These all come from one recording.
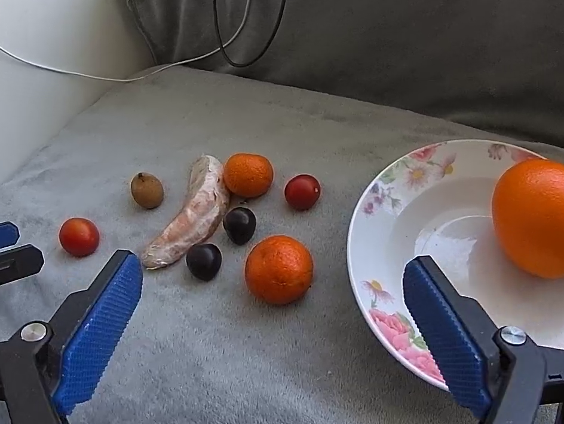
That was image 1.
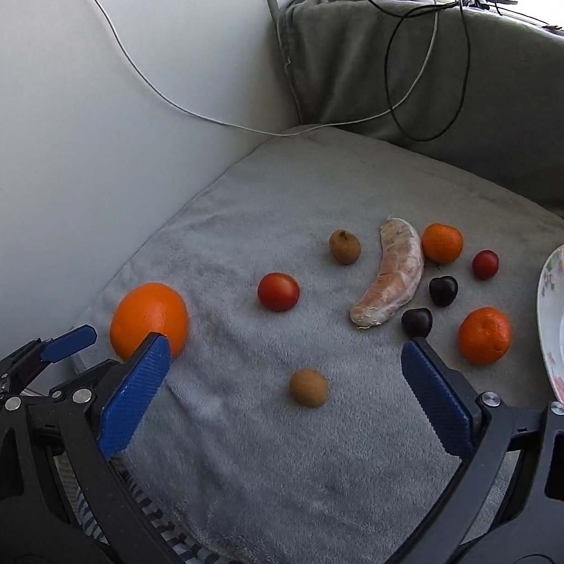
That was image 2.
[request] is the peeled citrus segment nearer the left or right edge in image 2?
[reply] Right
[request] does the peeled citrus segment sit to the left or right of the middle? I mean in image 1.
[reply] Left
